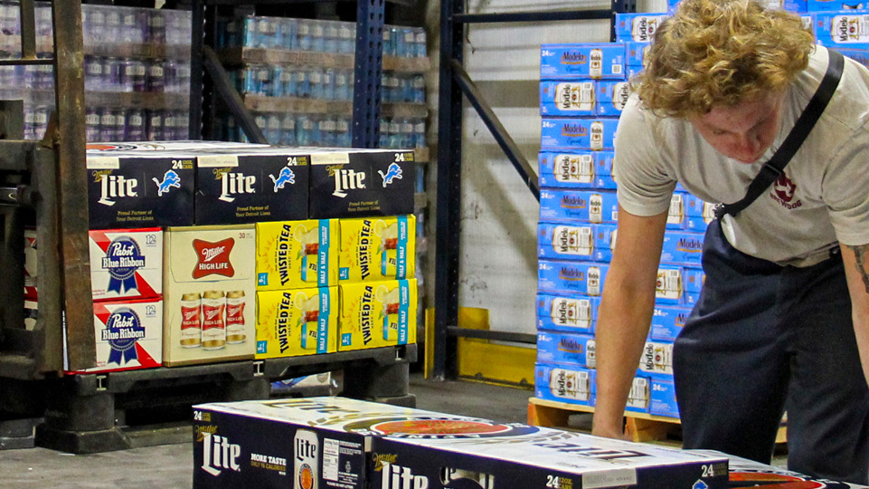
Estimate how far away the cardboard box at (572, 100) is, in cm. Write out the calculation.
Endpoints: (540, 97), (596, 98)
Physical size ≈ 30.1 cm
Apparent size = √((596 − 540)² + (98 − 97)²) = 56 px
Focal length ≈ 1650 px
Depth = focal length × physical size ÷ apparent size = 1650 × 30.1 ÷ 56 = 886.9 cm
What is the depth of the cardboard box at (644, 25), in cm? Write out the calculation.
Endpoints: (614, 17), (668, 17)
Physical size ≈ 28.1 cm
Apparent size = 668 − 614 = 54 px
Depth = focal length × physical size ÷ apparent size = 1650 × 28.1 ÷ 54 = 858.6 cm
